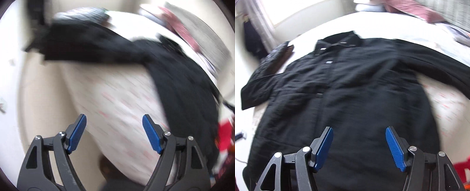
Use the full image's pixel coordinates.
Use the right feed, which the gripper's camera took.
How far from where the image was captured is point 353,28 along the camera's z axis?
2.500ft

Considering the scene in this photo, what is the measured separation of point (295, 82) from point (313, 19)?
8.035 feet

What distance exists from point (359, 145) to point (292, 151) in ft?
0.597

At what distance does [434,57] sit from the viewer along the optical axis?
29.6cm

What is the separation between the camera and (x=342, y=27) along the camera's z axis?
85.7cm

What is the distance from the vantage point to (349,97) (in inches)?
10.52

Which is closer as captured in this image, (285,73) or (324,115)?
(324,115)

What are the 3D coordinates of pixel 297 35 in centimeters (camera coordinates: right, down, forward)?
(-134.4, -143.4, 197.0)

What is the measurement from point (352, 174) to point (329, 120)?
0.128m

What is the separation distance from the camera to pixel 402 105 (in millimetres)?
225

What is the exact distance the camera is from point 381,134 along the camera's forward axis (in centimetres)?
19.6

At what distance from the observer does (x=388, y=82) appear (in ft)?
0.876

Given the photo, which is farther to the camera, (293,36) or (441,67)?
(293,36)

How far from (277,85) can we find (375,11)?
1.538 meters

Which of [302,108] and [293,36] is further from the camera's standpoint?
[293,36]

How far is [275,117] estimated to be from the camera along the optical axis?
0.277 metres

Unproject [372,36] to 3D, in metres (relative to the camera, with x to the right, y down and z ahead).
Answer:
(0.122, -0.373, 0.579)
